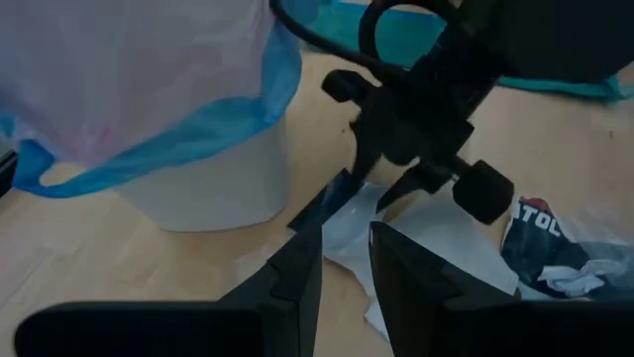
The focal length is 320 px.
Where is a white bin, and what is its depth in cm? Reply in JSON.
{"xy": [223, 192], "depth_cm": 25.6}
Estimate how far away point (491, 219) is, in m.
0.234
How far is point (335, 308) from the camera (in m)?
0.269
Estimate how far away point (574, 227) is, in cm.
29.8
